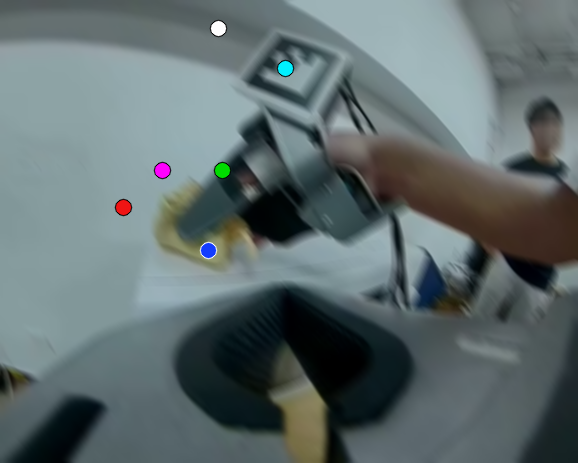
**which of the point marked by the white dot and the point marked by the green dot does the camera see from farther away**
the point marked by the white dot

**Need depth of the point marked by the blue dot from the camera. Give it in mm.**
166 mm

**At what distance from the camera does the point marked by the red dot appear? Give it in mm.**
408 mm

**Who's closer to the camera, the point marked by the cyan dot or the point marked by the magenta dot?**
the point marked by the cyan dot

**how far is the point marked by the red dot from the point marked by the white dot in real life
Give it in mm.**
566 mm

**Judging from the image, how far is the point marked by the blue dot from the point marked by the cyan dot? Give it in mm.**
157 mm

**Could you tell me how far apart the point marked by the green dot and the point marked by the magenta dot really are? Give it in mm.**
423 mm

